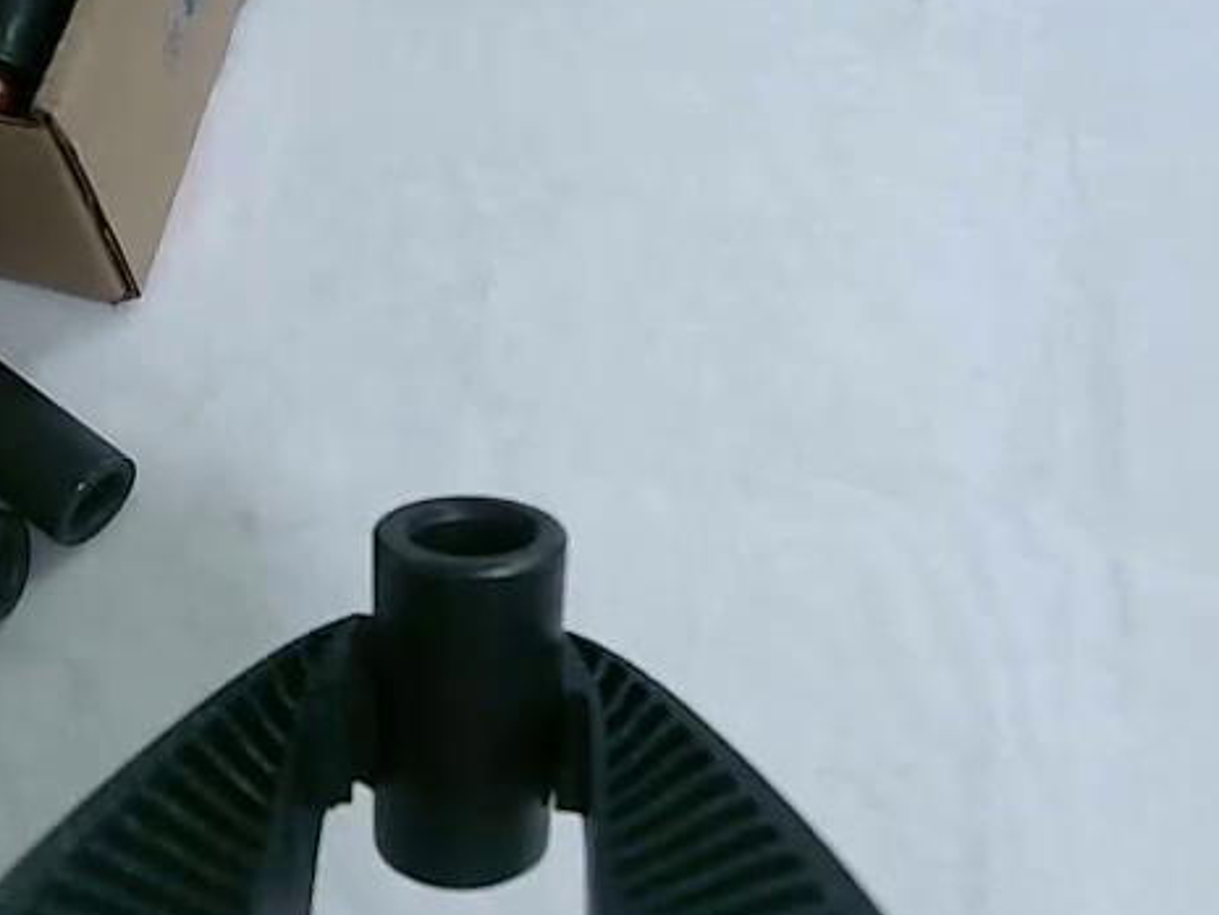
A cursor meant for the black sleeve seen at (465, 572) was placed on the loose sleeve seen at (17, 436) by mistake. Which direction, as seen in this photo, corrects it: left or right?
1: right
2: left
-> 1
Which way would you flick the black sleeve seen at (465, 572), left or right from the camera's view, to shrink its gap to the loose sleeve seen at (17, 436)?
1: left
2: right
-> 1
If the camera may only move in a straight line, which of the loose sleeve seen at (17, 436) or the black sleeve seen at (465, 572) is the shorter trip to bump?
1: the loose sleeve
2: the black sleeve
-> 2
